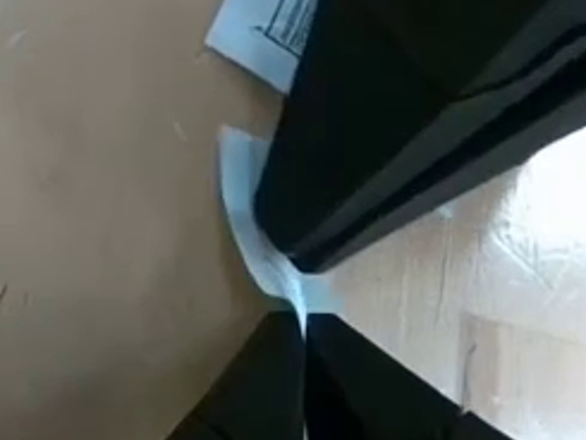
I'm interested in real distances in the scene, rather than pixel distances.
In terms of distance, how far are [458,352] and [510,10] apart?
6.7 centimetres

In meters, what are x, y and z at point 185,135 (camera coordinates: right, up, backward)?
(-0.014, 0.011, -0.104)

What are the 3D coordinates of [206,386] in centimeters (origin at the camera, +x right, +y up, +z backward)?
(-1.1, -2.1, -9.9)

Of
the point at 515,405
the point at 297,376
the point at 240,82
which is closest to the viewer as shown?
the point at 297,376

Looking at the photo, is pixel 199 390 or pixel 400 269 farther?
pixel 400 269

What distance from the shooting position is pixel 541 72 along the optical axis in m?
0.09

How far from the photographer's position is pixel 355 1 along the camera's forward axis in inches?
3.55

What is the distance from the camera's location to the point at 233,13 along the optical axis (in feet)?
0.37

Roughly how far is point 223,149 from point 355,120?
2.2 centimetres

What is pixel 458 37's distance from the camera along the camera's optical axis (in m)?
0.08

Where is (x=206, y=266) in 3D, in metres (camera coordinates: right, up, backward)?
(-0.011, -0.006, -0.102)

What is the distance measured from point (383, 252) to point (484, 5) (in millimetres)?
51

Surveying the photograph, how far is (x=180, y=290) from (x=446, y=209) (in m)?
0.05

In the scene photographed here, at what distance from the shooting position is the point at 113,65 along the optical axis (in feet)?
0.32

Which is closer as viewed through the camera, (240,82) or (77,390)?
(77,390)

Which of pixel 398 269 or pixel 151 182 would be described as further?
pixel 398 269

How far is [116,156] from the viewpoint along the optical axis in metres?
0.10

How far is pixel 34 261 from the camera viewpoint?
0.09 meters

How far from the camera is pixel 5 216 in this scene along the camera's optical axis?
0.09m

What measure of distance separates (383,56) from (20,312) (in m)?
0.05

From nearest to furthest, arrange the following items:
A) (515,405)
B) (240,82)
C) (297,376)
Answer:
(297,376), (240,82), (515,405)

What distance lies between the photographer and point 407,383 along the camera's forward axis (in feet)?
0.28

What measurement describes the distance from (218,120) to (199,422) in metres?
0.05
